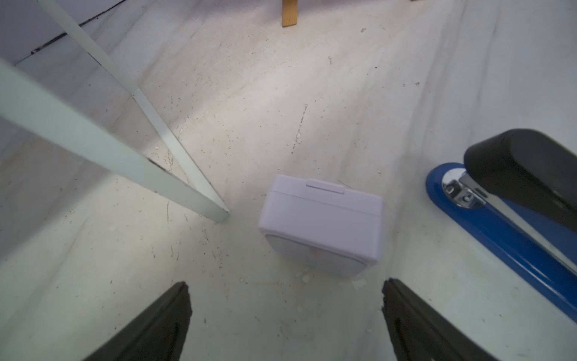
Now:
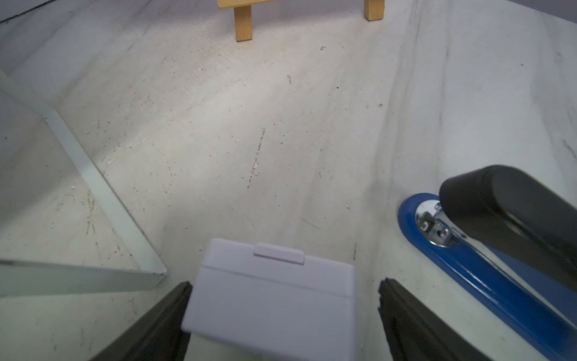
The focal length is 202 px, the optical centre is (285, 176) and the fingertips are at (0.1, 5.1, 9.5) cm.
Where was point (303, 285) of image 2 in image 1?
[343, 206]
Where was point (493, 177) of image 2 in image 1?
[512, 137]
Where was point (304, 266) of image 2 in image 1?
[344, 195]
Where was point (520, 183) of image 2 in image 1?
[538, 143]
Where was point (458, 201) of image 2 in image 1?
[479, 160]
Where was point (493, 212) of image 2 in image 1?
[509, 166]
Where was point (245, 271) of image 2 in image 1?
[301, 195]
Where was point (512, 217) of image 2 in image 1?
[527, 169]
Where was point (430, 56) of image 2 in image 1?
[475, 34]
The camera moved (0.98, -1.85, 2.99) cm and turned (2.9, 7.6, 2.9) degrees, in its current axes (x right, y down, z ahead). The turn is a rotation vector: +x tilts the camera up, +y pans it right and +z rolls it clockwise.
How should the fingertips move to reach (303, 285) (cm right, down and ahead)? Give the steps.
Same point in image 1: (343, 206)
Lens distortion: small
Corrected for the turn = (343, 206) rotated by (-2.9, -7.6, -2.9) degrees = (317, 213)
Shift in y = 213 - 285 = -72 px
Pixels from centre = 213 - 176 = 37 px
Depth = (focal length × move down - pixels from centre × move ahead) / shift = (202 × (-1.85) - 37 × 2.99) / (-72) = (-373.7 - 110.63) / (-72) = -484.33 / (-72) = 6.7 cm
Right of the camera ≈ 0.6 cm
Down from the camera ≈ 3.4 cm
From the fingertips = (right, down, depth) - fingertips = (0.6, 3.4, 6.7) - (0.1, 5.1, 9.5) = (0.5, -1.7, -2.8) cm
Between the fingers? no
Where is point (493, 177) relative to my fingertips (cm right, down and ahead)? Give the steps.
Same point in image 1: (512, 137)
Lens distortion: small
Corrected for the turn = (512, 137) rotated by (-2.9, -7.6, -2.9) degrees = (456, 142)
Shift in x = 456 - 493 = -37 px
Pixels from centre = 456 - 285 = 171 px
Depth = (focal length × move right - pixels from centre × move ahead) / shift = (202 × 0.98 - 171 × 2.99) / (-37) = (197.96 - 511.29) / (-37) = -313.33 / (-37) = 8.5 cm
Right of the camera = (x - centre x) × depth / focal length = (493 - 285) × 8.5 / 202 = 8.8 cm
Down from the camera = (y - centre y) × depth / focal length = (177 - 176) × 8.5 / 202 = 0.0 cm
From the fingertips = (right, down, depth) - fingertips = (8.8, 0.0, 8.5) - (0.1, 5.1, 9.5) = (8.7, -5.1, -1.0) cm
Between the fingers? no
